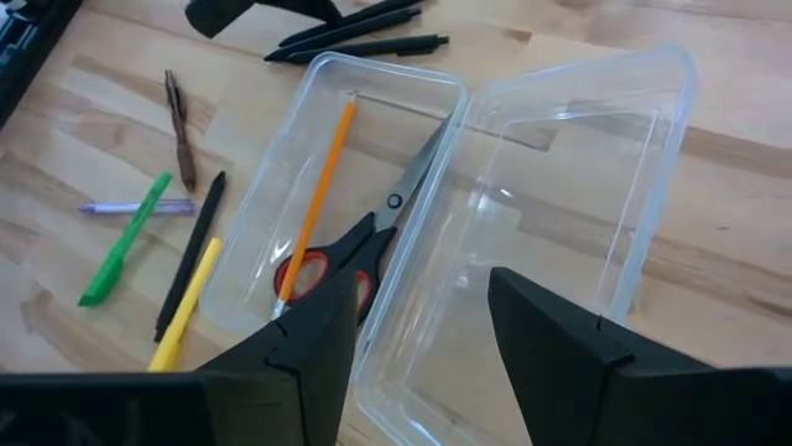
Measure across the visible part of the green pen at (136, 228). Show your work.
Physical size ≈ 13.1 cm
Edges: (88, 307), (170, 175)
Apparent size = √((170 − 88)² + (307 − 175)²) = 155 px
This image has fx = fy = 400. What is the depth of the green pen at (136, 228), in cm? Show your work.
Depth = focal length × physical size / apparent size = 400 × 13.1 / 155 = 33.8 cm
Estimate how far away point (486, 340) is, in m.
0.248
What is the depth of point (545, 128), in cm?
27.4
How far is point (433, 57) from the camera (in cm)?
31.6
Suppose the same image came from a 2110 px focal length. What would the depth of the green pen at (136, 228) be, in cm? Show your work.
Depth = focal length × physical size / apparent size = 2110 × 13.1 / 155 = 178.3 cm
